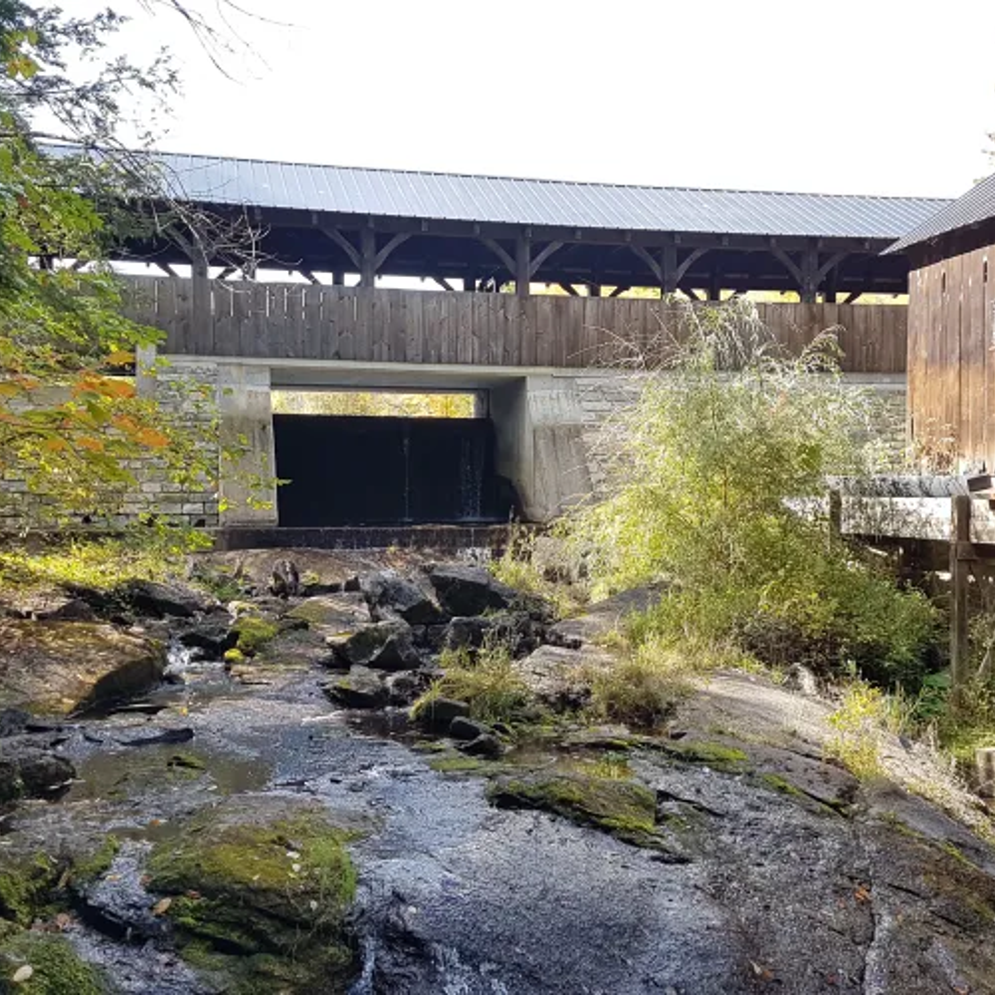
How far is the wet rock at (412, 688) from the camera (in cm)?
766.2
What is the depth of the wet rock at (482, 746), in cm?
612.9
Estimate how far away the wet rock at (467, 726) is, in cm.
644.9
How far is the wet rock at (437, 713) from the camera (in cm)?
672.3
